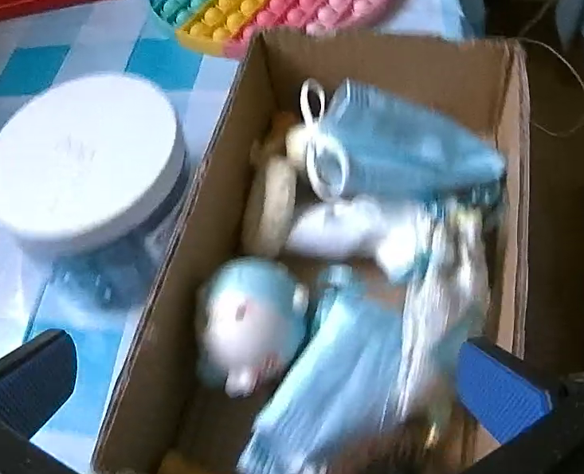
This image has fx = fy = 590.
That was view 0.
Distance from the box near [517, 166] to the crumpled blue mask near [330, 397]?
12.1 centimetres.
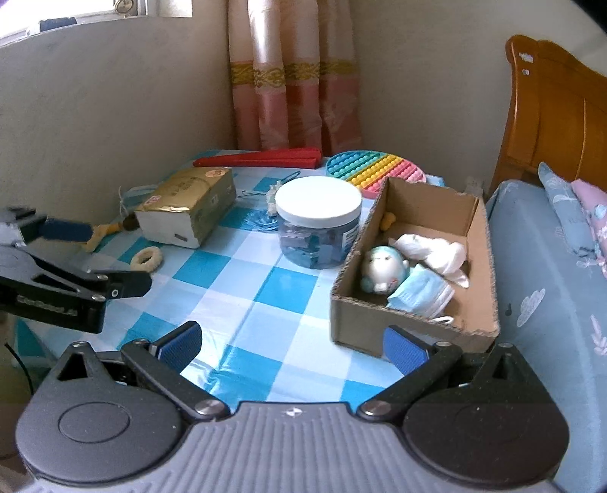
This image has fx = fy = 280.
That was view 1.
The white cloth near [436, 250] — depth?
29.5 centimetres.
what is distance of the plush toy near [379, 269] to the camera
25.8 centimetres.
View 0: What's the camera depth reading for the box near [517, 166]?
23.5 centimetres.
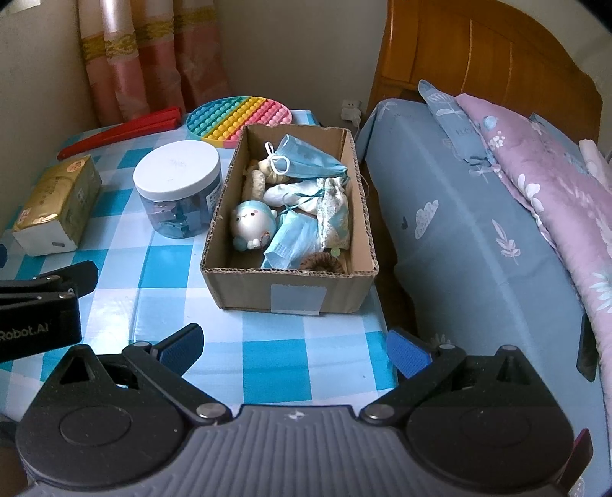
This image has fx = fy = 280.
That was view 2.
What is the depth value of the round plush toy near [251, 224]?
26.3 centimetres.
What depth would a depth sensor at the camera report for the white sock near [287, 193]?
31.4 centimetres.
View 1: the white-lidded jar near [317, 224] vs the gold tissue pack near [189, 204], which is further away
The gold tissue pack.
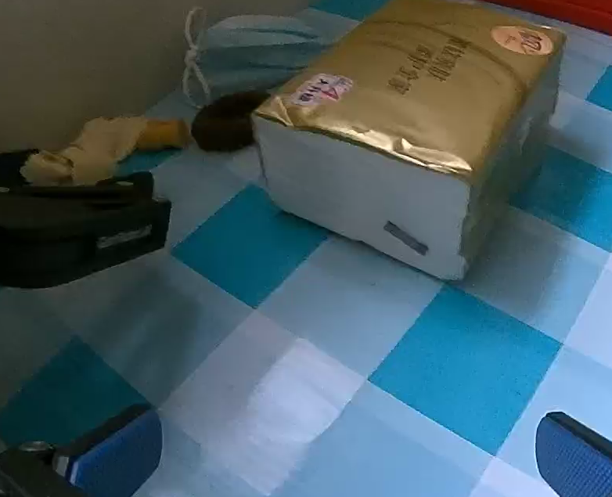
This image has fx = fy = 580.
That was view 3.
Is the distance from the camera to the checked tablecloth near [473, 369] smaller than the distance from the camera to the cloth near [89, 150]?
Yes.
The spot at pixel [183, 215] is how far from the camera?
28.2 centimetres.
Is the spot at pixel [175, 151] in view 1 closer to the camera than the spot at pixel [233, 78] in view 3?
No.
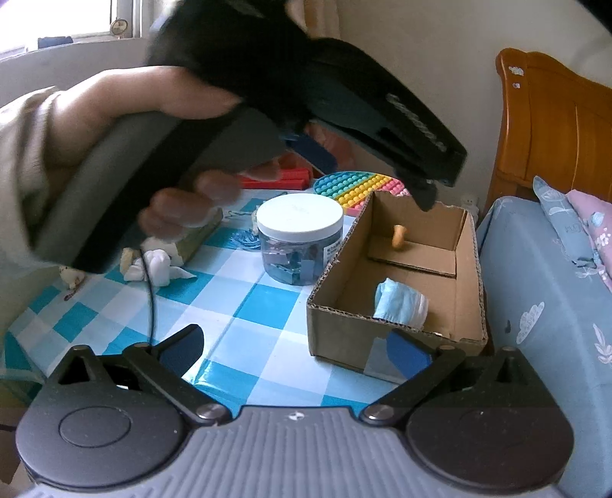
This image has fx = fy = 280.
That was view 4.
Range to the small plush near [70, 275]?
30.9 centimetres.
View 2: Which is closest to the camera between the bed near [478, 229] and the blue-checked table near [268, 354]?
The blue-checked table.
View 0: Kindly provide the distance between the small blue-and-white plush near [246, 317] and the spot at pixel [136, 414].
5.7 centimetres.
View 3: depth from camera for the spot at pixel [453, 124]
21.1 centimetres.
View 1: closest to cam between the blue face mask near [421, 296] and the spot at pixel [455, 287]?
The blue face mask near [421, 296].
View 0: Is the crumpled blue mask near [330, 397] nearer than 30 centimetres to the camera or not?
Yes.
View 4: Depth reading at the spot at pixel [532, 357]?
46.5 centimetres.
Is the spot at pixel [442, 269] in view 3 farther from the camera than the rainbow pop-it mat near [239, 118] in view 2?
No.
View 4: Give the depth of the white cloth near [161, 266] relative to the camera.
30.5 centimetres.
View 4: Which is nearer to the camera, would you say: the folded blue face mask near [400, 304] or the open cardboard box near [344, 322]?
The open cardboard box.
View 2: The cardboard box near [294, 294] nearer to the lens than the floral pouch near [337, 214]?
Yes.
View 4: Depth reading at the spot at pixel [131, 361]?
7.3 centimetres.
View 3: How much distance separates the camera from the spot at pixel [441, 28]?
26.1 centimetres.
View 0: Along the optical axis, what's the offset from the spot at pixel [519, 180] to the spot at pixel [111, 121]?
4.1 centimetres.
